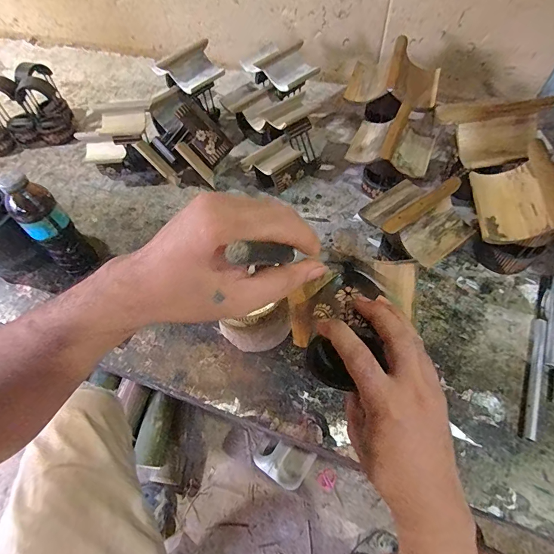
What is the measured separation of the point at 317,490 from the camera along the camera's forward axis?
2.796 ft

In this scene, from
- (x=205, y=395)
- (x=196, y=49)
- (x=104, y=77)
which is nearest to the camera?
(x=205, y=395)

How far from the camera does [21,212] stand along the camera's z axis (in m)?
0.463

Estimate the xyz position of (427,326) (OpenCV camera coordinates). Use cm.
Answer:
(20.9, 6.9, 50.0)

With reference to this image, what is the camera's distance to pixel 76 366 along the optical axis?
24.7cm

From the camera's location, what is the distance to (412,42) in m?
0.698

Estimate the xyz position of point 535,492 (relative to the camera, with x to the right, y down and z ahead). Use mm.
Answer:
(281, 234, 389)

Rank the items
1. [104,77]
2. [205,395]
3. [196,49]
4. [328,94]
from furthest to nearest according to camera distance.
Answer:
[104,77]
[328,94]
[196,49]
[205,395]

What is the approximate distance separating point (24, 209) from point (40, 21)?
2.716 feet

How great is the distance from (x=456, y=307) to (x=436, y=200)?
15.9 centimetres

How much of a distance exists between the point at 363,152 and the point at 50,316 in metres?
0.490

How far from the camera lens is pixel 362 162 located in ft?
1.830

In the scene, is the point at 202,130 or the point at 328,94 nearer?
the point at 202,130

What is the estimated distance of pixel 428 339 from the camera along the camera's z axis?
1.611 feet

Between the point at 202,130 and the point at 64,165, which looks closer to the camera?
the point at 202,130

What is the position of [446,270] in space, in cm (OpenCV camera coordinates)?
(25.7, -1.0, 54.3)

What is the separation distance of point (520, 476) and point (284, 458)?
41.7 centimetres

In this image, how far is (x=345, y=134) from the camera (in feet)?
2.385

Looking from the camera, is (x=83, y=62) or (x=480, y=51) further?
(x=83, y=62)

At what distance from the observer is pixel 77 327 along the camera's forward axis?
228mm

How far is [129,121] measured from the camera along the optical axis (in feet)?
2.030

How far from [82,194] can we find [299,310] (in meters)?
0.530

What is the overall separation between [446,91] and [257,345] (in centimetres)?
66.8
